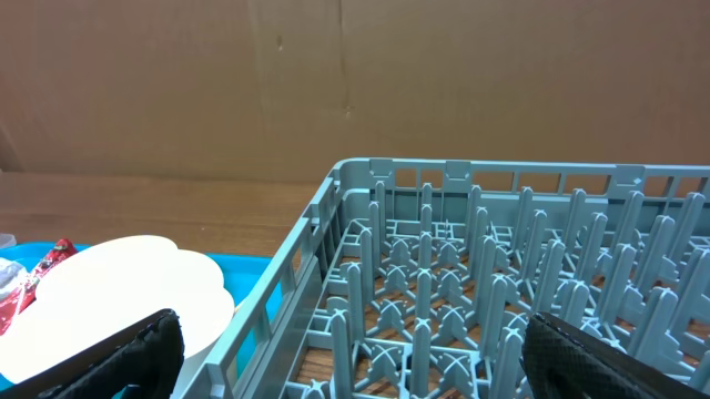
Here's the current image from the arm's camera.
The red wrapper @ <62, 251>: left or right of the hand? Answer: left
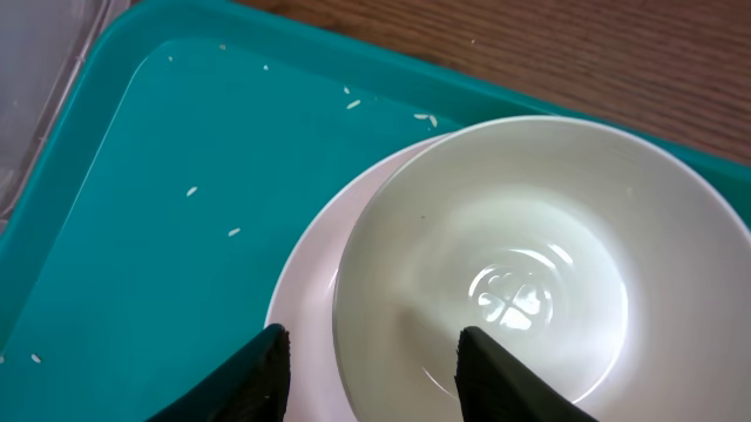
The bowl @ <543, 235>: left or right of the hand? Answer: right
